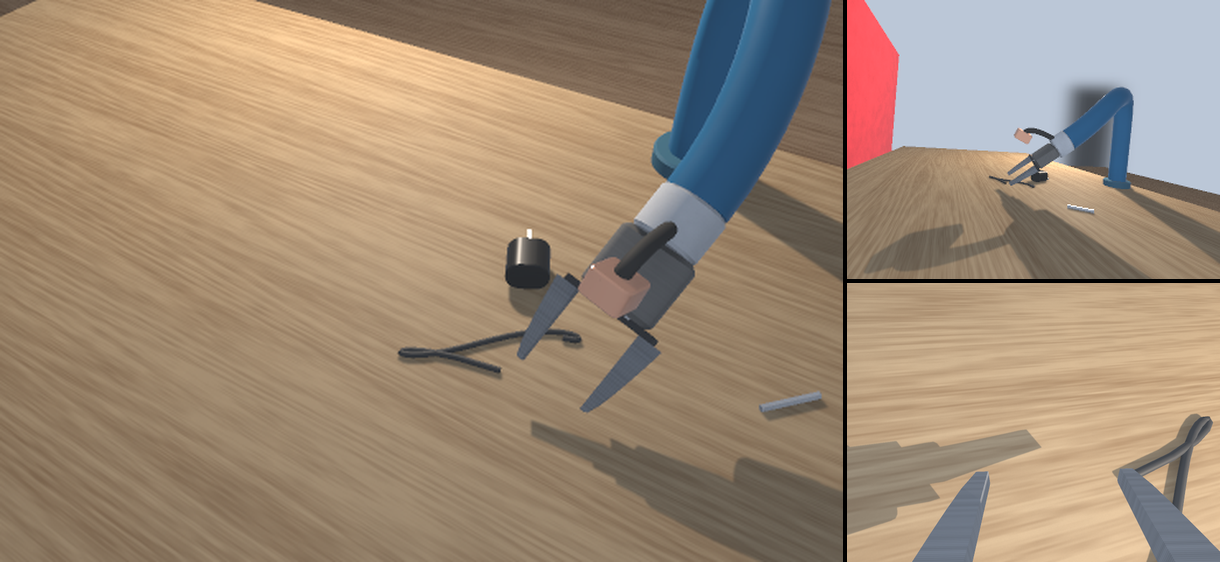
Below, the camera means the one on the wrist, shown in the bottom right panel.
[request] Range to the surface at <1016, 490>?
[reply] 0.123 m
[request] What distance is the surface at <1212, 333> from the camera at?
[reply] 0.215 m
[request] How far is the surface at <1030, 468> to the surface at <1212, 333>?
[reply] 0.234 m
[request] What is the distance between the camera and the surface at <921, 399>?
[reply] 0.136 m
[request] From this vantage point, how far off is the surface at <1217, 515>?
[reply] 0.138 m
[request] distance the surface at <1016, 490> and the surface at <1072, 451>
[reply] 0.043 m
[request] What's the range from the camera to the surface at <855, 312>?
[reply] 0.153 m
